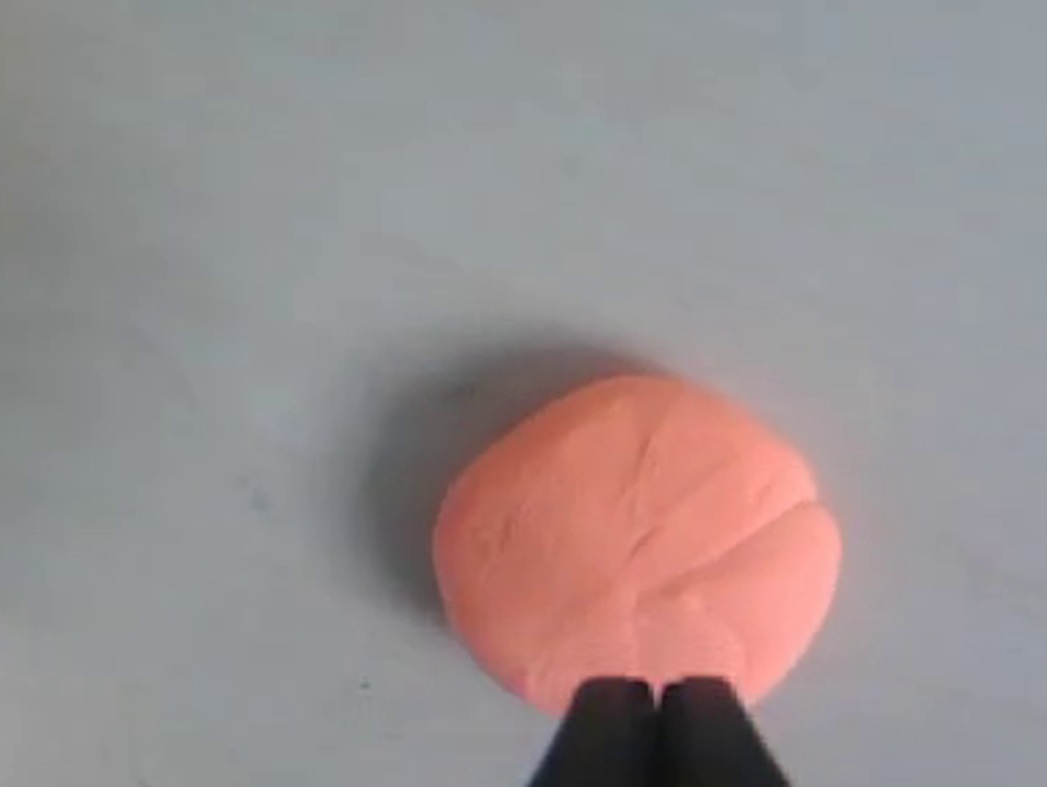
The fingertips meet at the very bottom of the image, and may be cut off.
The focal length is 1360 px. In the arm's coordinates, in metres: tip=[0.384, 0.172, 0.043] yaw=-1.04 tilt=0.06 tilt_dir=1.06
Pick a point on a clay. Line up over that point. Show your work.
Clay: pixel (643, 536)
Going straight down, the gripper lands at: (664, 545)
Gap right in the image ≈ -0.003 m
Gap up in the image ≈ 0.001 m
Image right, in the arm's axes = (cos(yaw), sin(yaw)) = (cos(-1.04), sin(-1.04)) = (0.506, -0.862)
Image up, in the arm's axes = (-sin(yaw), cos(yaw)) = (0.862, 0.506)
Move = gap right × image right + gap up × image up = -0.003 × (0.506, -0.862) + 0.001 × (0.862, 0.506) = (-0.001, 0.003) m
Goal = tip + move = (0.384, 0.172) + (-0.001, 0.003) = (0.383, 0.175) m
Length of the move = √((-0.001)² + 0.003²) = 0.003 m
Already lined up (within 0.02 m)? 0.003 < 0.02, so yes
